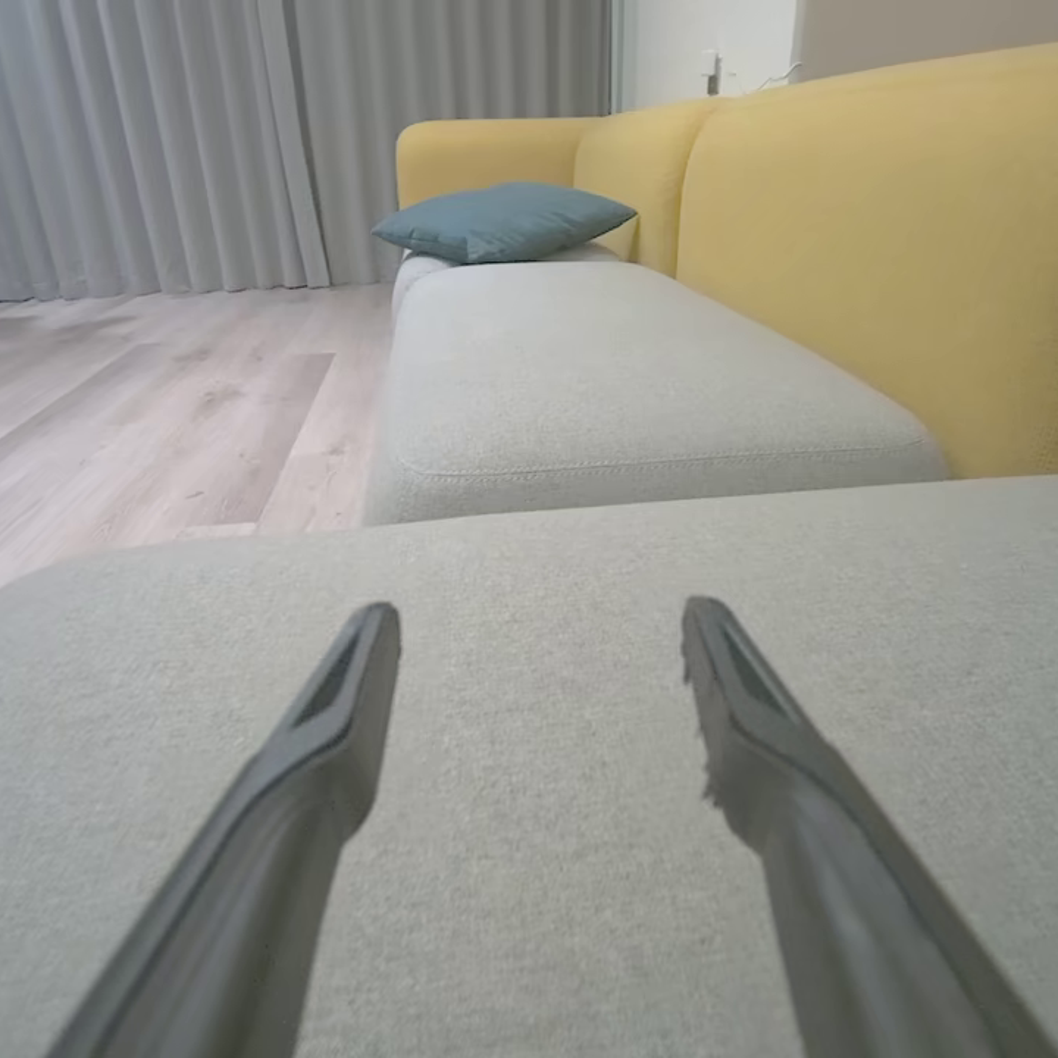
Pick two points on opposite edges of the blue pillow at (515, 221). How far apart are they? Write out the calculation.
Real size ~ 65.2 cm
Edges: (373, 231), (633, 214)
Size in the image = sqrt((633 - 373)**2 + (231 - 214)**2) = 261 px
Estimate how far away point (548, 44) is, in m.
3.18
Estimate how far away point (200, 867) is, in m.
0.06
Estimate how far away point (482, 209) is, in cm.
166.2
